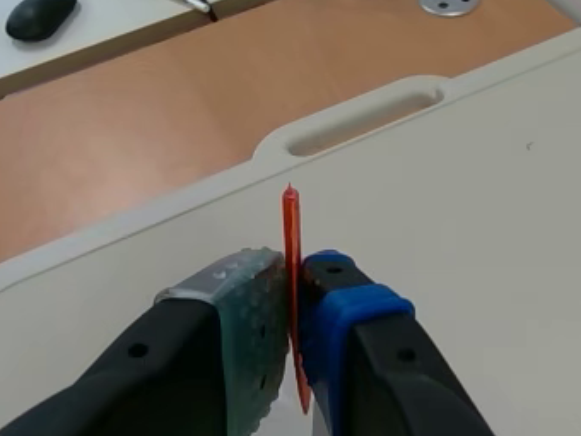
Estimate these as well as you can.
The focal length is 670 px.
the spot at (328, 98) camera depth	74.8 cm
greater camera distance (the spot at (457, 313), the spot at (339, 164))	the spot at (339, 164)
distance from camera to the spot at (422, 62)	76.4 cm
